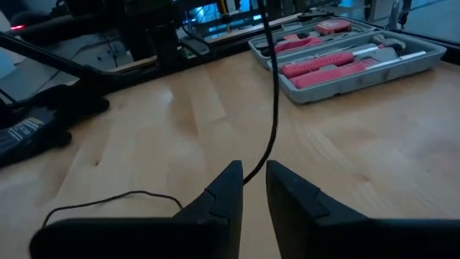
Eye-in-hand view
How far apart are the jaw tips and the grey tray located at 358,81?
1: 24.5 cm 2: 14.4 cm
1
